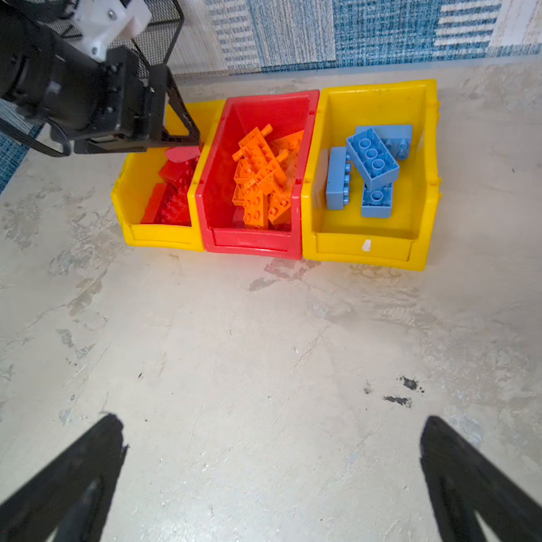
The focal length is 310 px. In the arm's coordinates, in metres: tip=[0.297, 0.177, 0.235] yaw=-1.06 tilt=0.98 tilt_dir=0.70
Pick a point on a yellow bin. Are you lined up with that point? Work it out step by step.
Yellow bin: pixel (341, 235)
Going straight down, the gripper lands at: (333, 440)
Error right in the image ≈ 0.031 m
Error up in the image ≈ 0.170 m
Image right, in the arm's axes = (cos(yaw), sin(yaw)) = (cos(-1.06), sin(-1.06)) = (0.489, -0.872)
Image up, in the arm's axes = (-sin(yaw), cos(yaw)) = (0.872, 0.489)
Move = error right × image right + error up × image up = 0.031 × (0.489, -0.872) + 0.170 × (0.872, 0.489) = (0.163, 0.056) m
Goal = tip + move = (0.297, 0.177) + (0.163, 0.056) = (0.460, 0.233) m
Distance to move = √(0.163² + 0.056²) = 0.172 m
Lined up (within 0.02 m)? 0.172 ≥ 0.02, so no
